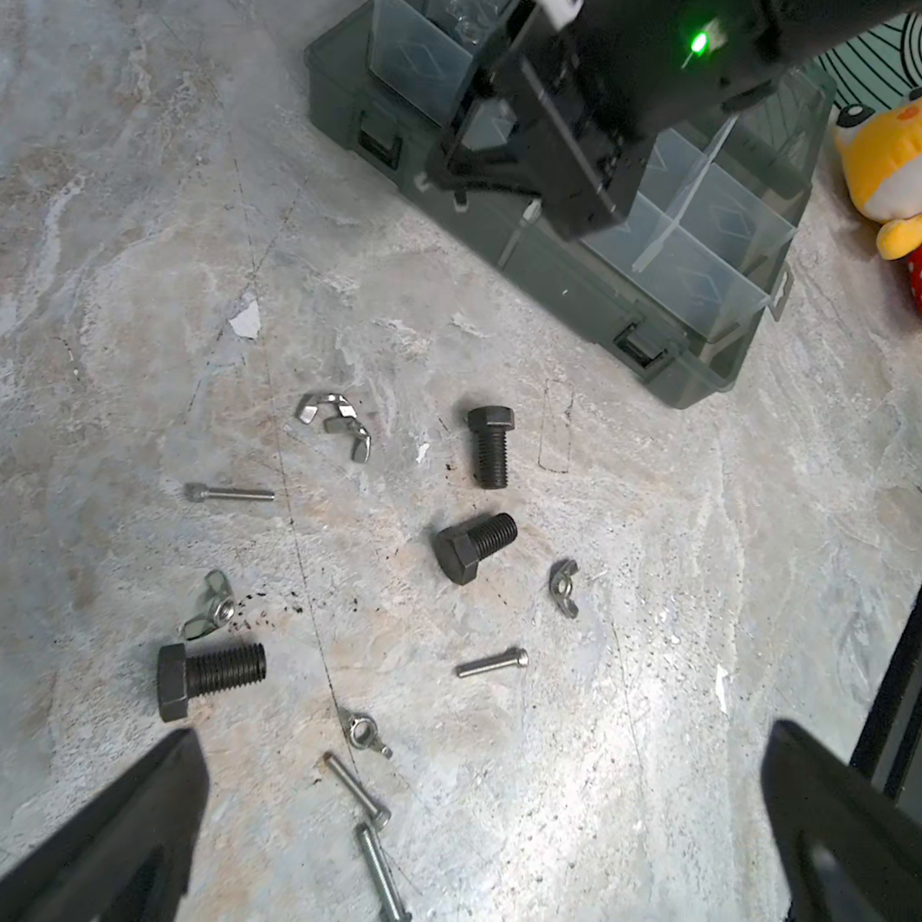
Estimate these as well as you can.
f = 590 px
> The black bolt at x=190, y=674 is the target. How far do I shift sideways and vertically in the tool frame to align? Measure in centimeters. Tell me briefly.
It's 12.0 centimeters left and 10.7 centimeters down.
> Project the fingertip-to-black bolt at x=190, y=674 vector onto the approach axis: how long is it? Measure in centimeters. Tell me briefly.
That'd be 10.3 centimeters.
